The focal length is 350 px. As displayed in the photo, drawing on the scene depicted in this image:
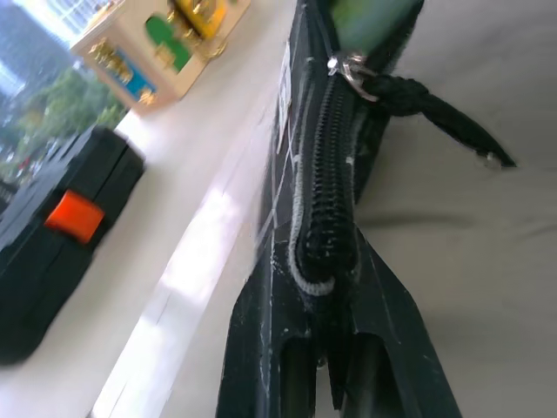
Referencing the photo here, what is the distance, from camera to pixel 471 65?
7.37 inches

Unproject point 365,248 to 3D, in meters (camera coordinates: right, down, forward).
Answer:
(0.019, 0.008, 0.075)

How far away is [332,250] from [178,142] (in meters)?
0.303

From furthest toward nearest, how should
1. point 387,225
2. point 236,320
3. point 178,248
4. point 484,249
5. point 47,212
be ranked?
1. point 47,212
2. point 178,248
3. point 387,225
4. point 484,249
5. point 236,320

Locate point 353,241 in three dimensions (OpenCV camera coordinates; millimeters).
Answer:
(13, 6, 62)

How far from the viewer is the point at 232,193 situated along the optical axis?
0.738ft

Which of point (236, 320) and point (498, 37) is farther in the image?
point (498, 37)

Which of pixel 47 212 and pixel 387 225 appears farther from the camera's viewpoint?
pixel 47 212

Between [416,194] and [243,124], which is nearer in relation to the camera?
[416,194]

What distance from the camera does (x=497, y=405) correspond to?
9.5cm

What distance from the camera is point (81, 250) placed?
26.3 centimetres

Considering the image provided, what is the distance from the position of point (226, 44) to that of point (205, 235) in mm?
344

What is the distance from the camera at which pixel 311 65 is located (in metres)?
0.088

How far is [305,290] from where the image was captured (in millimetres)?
61

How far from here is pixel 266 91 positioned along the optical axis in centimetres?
29.9

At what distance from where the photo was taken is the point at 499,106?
0.523 ft

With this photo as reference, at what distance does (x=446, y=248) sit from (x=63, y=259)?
25.5 cm

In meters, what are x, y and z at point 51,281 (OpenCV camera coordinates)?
(-0.164, 0.051, 0.244)

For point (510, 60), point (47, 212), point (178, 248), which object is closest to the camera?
point (510, 60)

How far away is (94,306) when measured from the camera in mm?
231

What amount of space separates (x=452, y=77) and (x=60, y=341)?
0.965 ft

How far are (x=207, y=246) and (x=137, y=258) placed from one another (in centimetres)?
6.9
